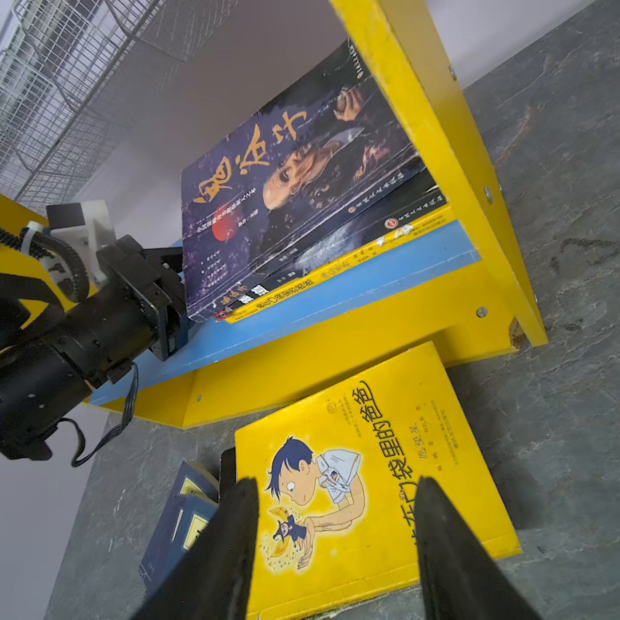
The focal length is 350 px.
Operator: Which border of the frame, left or right, lies nearest the blue board near (441, 250)?
Robot: Right.
Operator: Splitting the photo down the middle, which half would be safe to throw away if the part of the blue board near (441, 250) is needed, right or left?
Robot: Left.
